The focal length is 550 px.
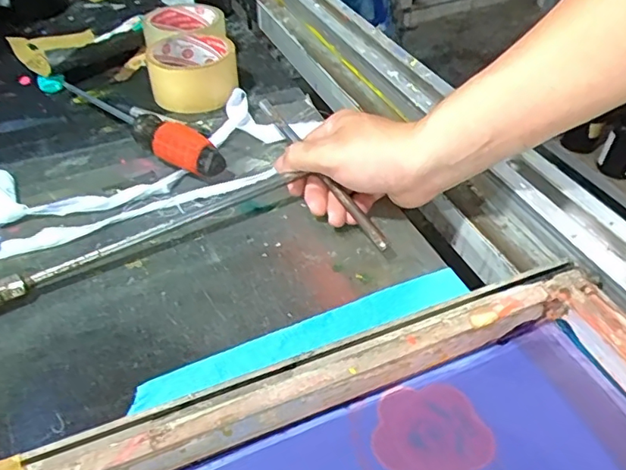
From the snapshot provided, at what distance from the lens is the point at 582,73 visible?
34.5 centimetres

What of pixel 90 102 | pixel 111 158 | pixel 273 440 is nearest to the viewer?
pixel 273 440

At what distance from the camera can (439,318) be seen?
33.8cm

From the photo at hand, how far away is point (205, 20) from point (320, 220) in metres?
0.358

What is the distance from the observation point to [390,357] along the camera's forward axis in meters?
0.313

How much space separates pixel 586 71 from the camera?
344mm

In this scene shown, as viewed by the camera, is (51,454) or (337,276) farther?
(337,276)

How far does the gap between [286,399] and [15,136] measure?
0.399 metres

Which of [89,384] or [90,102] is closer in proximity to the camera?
[89,384]

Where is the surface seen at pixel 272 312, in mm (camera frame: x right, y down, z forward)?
(-27, 52, 370)

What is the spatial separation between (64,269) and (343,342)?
0.667ft

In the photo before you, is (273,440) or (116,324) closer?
(273,440)

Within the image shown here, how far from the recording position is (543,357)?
34.2 centimetres

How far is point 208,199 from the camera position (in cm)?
45.6

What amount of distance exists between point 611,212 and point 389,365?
20.7 cm

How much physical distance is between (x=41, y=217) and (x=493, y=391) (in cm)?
35.6

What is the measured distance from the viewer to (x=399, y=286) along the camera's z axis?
38.5 centimetres

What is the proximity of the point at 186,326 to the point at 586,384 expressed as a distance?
0.249 meters

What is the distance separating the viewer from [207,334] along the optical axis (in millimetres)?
357

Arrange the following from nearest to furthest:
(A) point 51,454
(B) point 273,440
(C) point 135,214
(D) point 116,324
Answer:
(A) point 51,454 < (B) point 273,440 < (D) point 116,324 < (C) point 135,214

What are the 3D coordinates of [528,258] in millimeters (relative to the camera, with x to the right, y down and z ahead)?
(159, 17, 409)

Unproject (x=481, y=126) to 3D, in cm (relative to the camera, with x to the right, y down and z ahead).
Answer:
(11.5, -7.4, 37.5)

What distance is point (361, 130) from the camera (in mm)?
407
